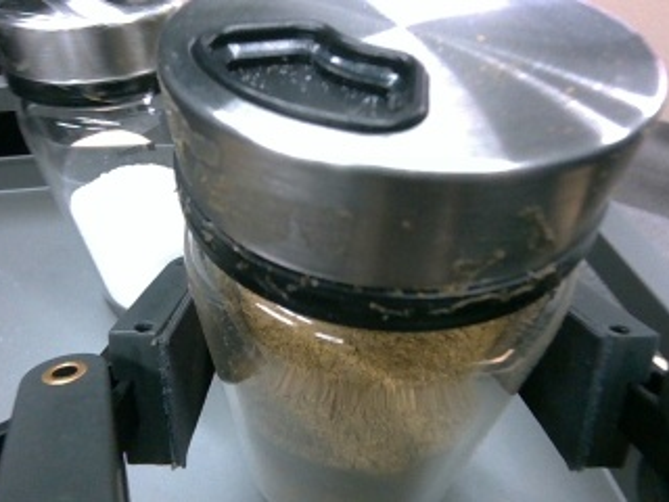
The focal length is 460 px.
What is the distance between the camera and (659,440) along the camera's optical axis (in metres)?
0.069

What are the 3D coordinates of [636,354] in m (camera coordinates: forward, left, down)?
(0.073, -0.048, 0.016)

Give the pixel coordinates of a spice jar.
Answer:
(377, 346)

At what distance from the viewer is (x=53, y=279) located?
21.4cm

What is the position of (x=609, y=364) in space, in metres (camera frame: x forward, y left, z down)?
(0.073, -0.043, 0.018)

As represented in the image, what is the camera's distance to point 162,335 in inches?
2.76

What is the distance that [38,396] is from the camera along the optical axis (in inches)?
2.31

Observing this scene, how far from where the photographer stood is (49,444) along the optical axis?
0.052 metres

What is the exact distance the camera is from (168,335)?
0.230 feet

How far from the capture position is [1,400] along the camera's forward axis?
171mm

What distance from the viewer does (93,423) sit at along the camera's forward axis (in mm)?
56

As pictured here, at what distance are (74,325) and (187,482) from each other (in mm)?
89
